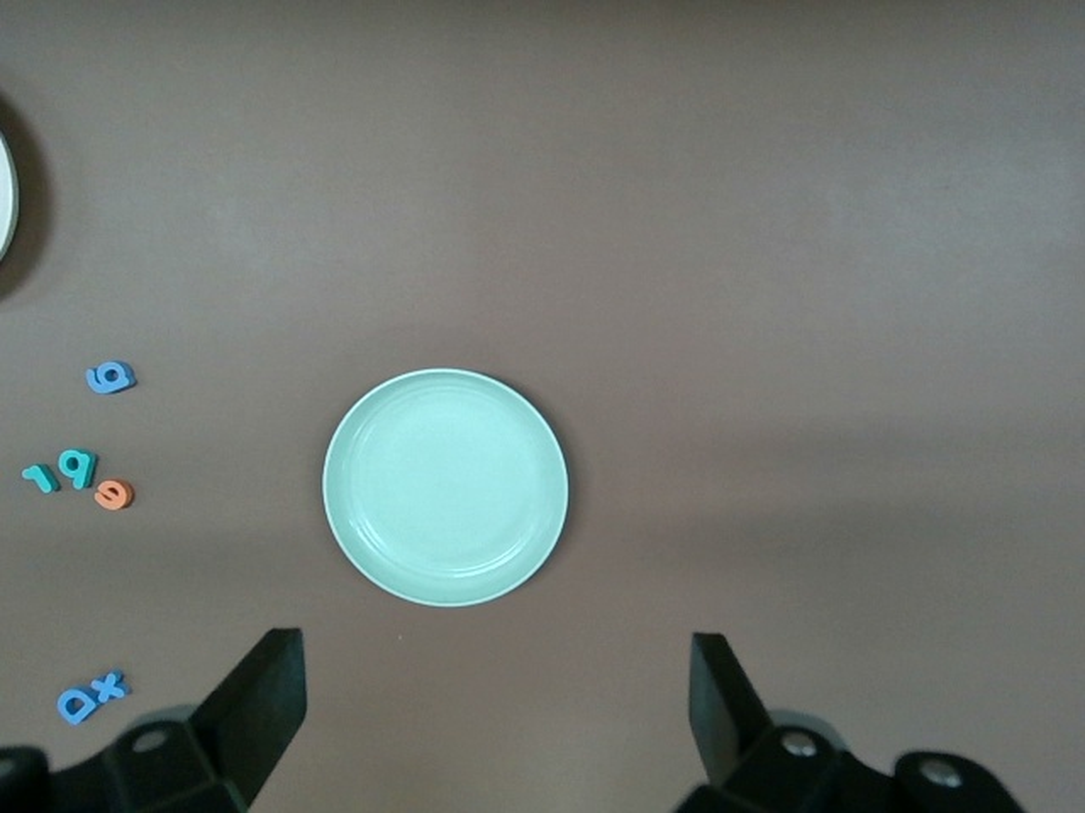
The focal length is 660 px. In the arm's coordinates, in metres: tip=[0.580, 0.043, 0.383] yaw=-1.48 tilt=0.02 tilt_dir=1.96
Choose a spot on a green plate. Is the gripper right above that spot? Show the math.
Green plate: pixel (445, 485)
Where the gripper would land: (537, 428)
Error right in the picture ≈ -0.078 m
Error up in the picture ≈ -0.050 m
Picture right, in the arm's axes = (cos(yaw), sin(yaw)) = (cos(-1.48), sin(-1.48)) = (0.091, -0.996)
Picture up, in the arm's axes = (-sin(yaw), cos(yaw)) = (0.996, 0.091)
Move = error right · picture right + error up · picture up = -0.078 · (0.091, -0.996) + (-0.050) · (0.996, 0.091) = (-0.057, 0.073) m
Target = tip + move = (0.580, 0.043) + (-0.057, 0.073) = (0.523, 0.116) m
Length of the move = √((-0.057)² + 0.073²) = 0.093 m
Lined up (within 0.02 m)? 0.093 ≥ 0.02, so no
